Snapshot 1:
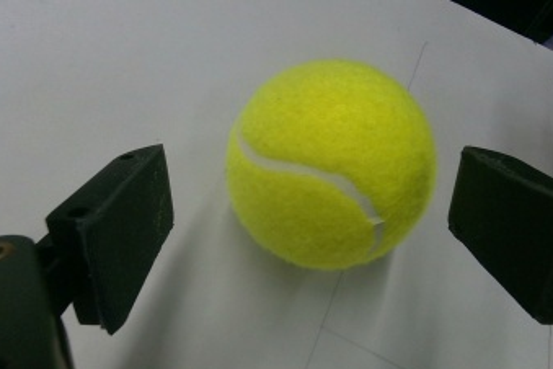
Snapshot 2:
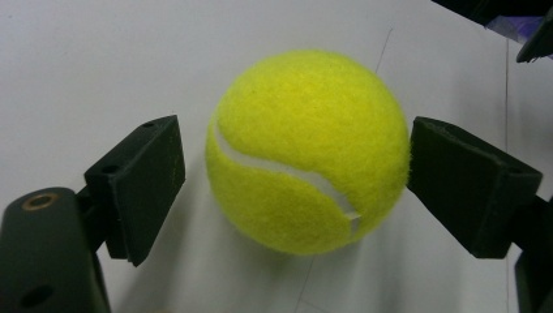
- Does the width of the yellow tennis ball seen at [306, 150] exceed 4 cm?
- yes
